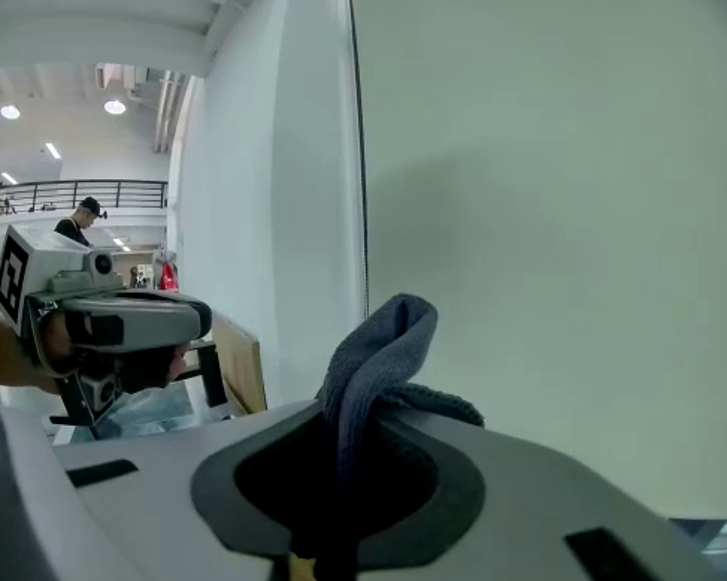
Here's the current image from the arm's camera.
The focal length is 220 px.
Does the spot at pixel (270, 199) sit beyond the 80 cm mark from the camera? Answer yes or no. No.
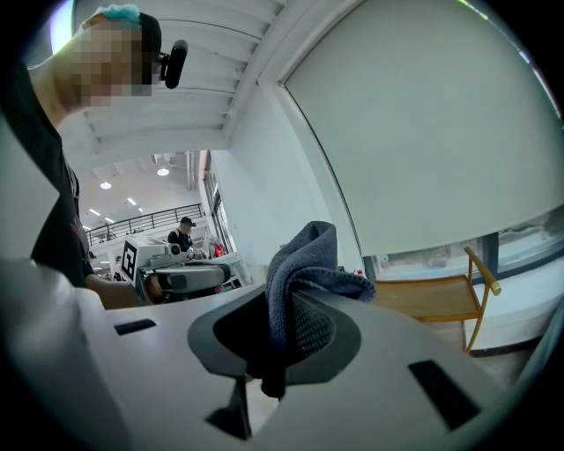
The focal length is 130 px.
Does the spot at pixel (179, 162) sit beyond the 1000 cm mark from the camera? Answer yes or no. No.
